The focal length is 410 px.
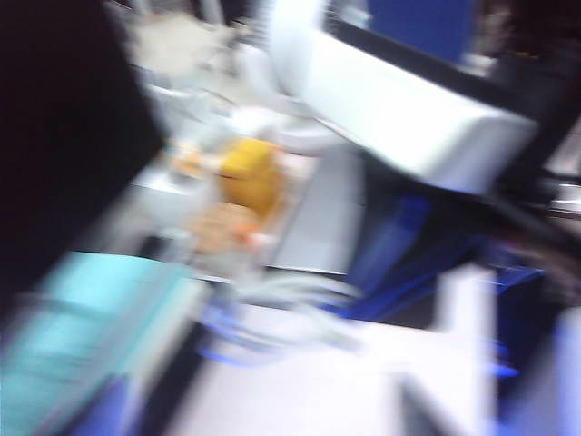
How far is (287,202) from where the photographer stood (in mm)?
737

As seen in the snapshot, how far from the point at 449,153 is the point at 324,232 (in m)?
0.528

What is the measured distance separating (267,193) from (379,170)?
19.77 inches

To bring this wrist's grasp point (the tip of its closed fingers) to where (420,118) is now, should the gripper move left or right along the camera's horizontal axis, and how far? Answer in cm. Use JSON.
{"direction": "right", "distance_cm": 4.1}

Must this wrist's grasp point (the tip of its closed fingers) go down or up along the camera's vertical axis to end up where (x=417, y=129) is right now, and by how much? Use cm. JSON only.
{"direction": "up", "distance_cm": 6.1}

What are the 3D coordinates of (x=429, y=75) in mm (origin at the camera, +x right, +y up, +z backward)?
(34, 37, -108)

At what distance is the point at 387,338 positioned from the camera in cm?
50.3

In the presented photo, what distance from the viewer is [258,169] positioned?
64.3cm

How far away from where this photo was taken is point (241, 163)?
62.7 centimetres

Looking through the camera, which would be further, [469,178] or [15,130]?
[15,130]

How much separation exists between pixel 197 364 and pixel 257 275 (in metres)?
0.160

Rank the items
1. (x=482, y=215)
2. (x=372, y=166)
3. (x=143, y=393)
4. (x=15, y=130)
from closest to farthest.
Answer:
(x=482, y=215) → (x=372, y=166) → (x=15, y=130) → (x=143, y=393)

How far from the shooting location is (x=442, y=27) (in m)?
1.702

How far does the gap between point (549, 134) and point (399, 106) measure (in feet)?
0.306

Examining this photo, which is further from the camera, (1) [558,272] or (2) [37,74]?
(2) [37,74]

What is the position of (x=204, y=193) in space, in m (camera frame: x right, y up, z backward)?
(-0.145, 0.039, -0.639)

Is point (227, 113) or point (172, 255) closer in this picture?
point (172, 255)

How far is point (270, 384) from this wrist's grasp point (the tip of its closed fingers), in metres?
0.425

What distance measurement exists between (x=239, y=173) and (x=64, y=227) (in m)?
0.257

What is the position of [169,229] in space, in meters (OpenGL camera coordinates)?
(-0.220, -0.017, -0.703)

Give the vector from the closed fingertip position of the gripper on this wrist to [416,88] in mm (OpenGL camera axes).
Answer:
(39, 71, -11)

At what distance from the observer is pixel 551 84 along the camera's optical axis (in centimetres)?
16.3

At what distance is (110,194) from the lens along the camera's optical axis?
18.93 inches

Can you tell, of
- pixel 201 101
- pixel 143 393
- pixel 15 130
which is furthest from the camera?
pixel 201 101

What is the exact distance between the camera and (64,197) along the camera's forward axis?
1.384ft

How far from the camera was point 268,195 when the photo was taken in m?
0.682

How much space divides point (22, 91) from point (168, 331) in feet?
0.958
